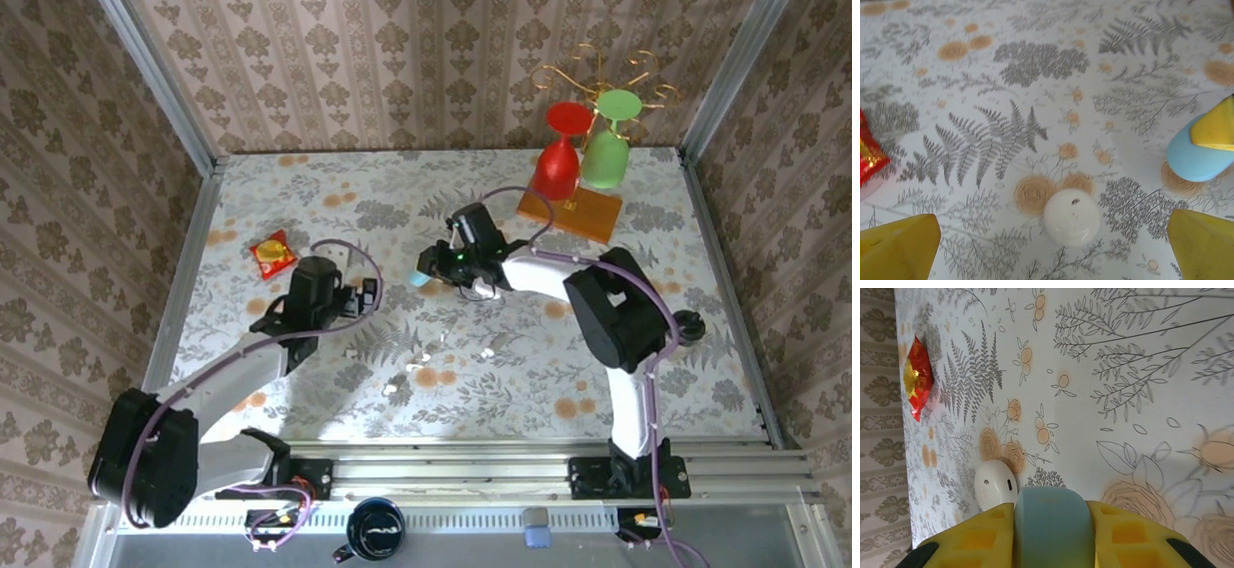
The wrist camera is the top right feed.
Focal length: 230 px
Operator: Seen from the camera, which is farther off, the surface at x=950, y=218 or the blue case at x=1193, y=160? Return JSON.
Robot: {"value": "surface at x=950, y=218"}
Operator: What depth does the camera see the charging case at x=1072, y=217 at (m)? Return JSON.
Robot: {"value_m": 0.188}
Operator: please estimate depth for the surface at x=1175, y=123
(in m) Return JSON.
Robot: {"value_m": 0.260}
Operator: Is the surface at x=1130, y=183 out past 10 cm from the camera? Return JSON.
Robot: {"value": true}
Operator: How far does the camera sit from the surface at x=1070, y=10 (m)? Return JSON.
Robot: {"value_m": 0.368}
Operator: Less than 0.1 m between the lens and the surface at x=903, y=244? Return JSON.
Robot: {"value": true}
